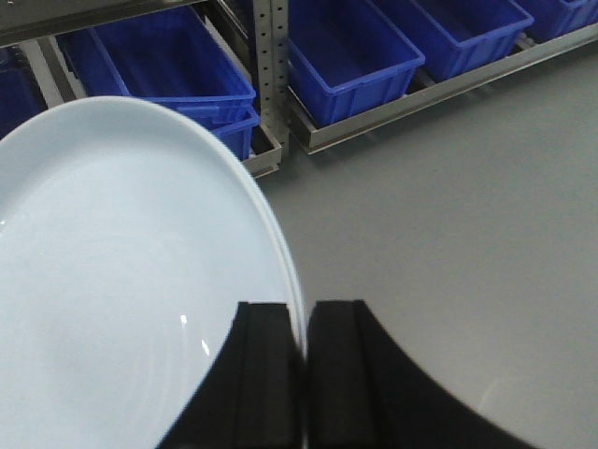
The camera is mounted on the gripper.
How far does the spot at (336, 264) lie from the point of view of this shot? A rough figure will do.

1381 mm from the camera.

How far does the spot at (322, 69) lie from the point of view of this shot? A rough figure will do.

1482 mm from the camera.

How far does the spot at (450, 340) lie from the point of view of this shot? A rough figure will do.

1186 mm from the camera.

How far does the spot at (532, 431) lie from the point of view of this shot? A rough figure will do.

1033 mm from the camera.

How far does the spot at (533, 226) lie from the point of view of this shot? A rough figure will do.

1397 mm from the camera.

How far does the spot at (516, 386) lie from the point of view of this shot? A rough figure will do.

1095 mm from the camera.

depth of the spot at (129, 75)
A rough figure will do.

It's roughly 1192 mm from the lens.

